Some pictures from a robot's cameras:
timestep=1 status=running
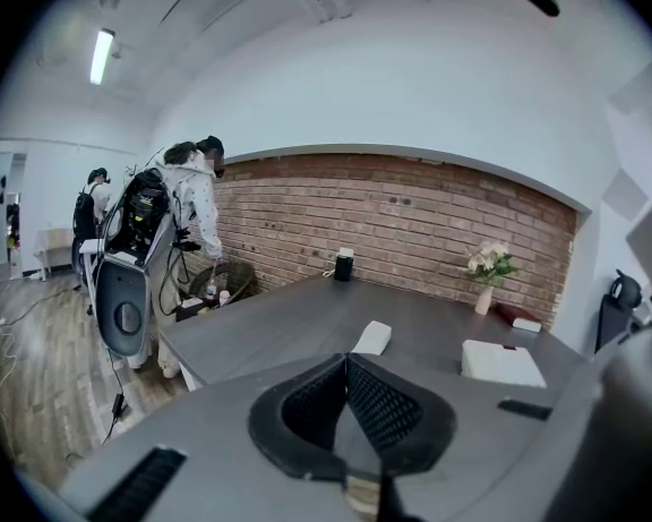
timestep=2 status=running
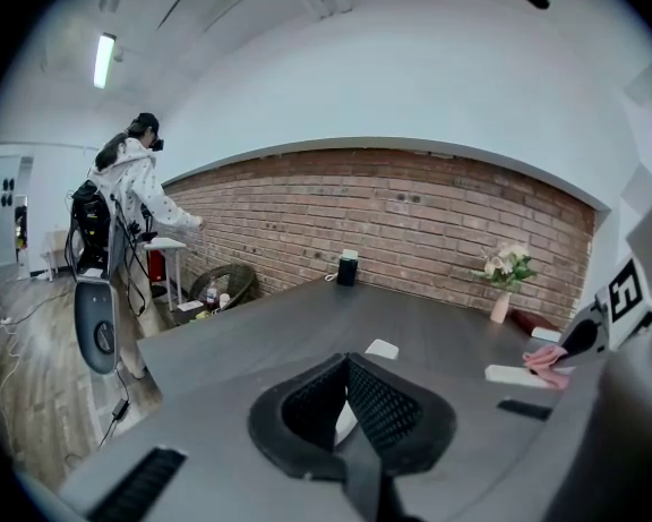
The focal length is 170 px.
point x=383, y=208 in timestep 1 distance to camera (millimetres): 830
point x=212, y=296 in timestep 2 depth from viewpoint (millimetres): 1041
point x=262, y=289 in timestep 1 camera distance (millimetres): 1201
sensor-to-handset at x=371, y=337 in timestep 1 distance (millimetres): 299
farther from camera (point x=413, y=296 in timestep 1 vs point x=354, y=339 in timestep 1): point x=413, y=296 in timestep 1
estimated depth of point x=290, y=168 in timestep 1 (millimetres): 1035
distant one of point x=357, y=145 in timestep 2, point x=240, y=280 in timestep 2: point x=240, y=280 in timestep 2
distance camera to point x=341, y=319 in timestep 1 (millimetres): 433
